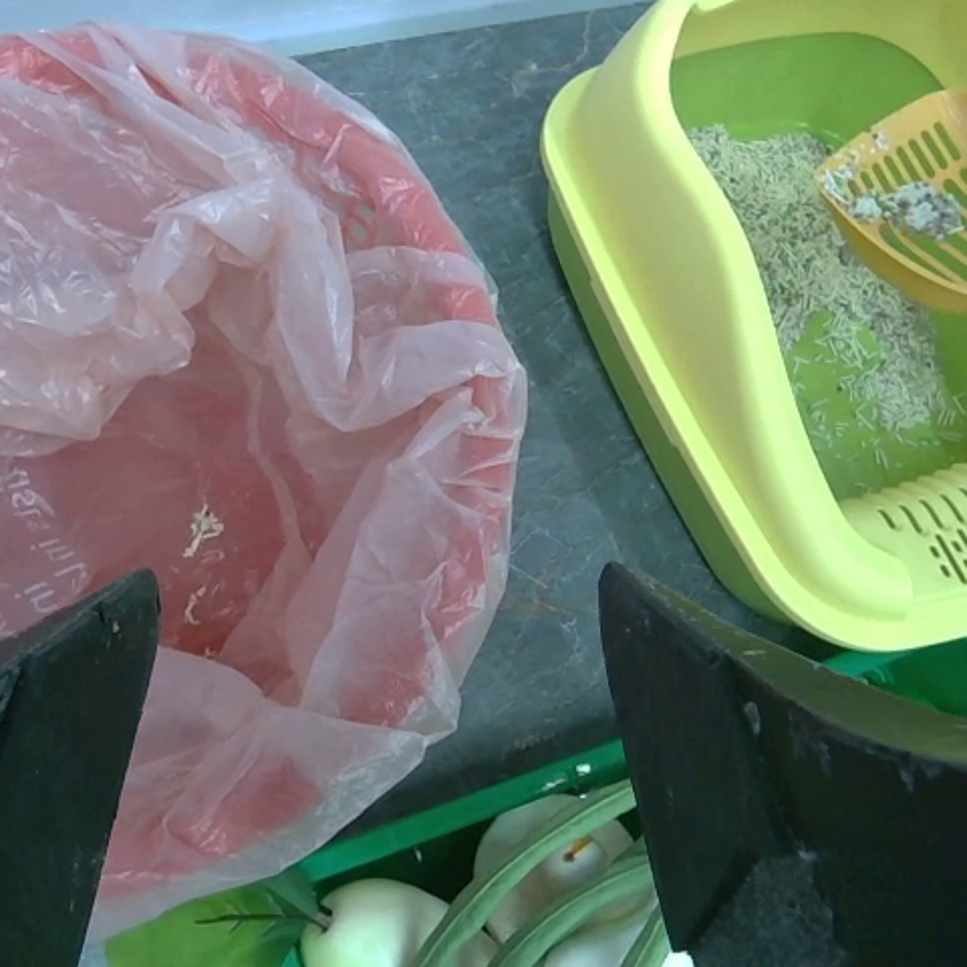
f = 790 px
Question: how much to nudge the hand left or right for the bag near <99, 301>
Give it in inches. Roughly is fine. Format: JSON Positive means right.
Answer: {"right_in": -4}

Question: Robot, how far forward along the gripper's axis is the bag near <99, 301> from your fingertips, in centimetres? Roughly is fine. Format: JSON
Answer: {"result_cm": 13}

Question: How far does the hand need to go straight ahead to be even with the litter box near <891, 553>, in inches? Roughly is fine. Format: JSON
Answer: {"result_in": 5}

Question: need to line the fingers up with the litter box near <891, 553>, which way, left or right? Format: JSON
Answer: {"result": "right"}

